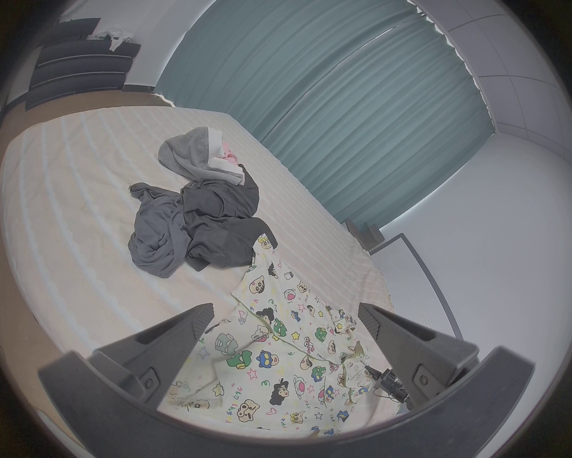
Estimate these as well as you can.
Question: Looking at this photo, would you say the spot at (413, 215) is nearer to the camera than the spot at (340, 309)? True or false?
Answer: False

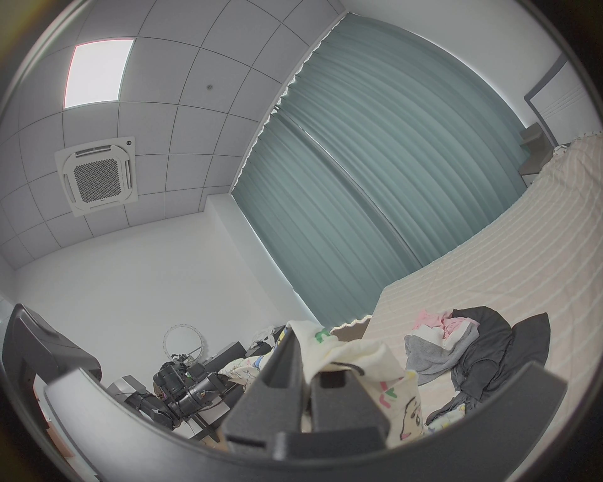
Question: Looking at this photo, would you say the spot at (366, 206) is nearer to the camera than the spot at (209, 226)? True or false?
Answer: True

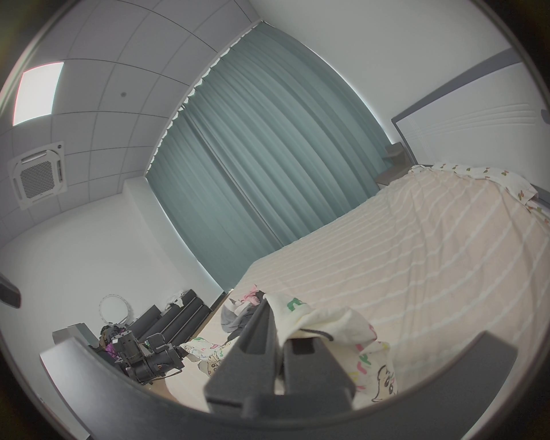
Question: Looking at this photo, would you say the spot at (358, 100) is nearer to the camera than the spot at (162, 242)? True or false?
Answer: True

